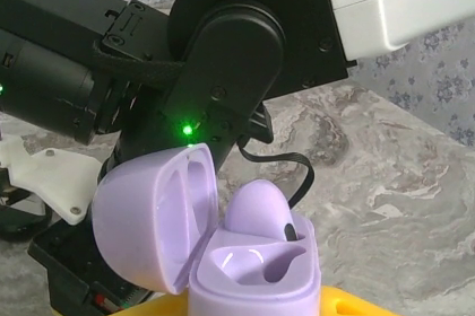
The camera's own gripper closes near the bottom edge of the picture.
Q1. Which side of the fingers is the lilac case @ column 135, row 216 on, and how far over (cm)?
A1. 1.9 to the left

